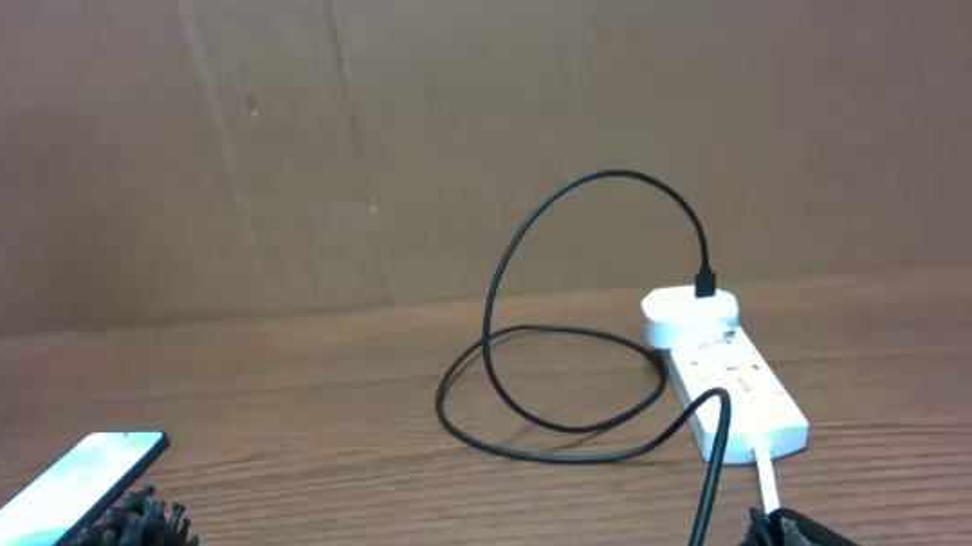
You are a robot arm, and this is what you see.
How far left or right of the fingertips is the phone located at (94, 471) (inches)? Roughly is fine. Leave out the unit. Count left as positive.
11
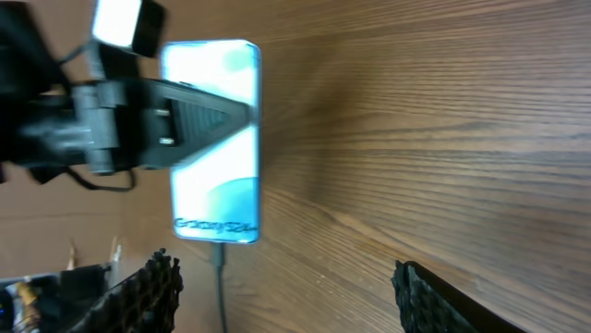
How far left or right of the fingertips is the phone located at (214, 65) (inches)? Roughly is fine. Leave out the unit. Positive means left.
2
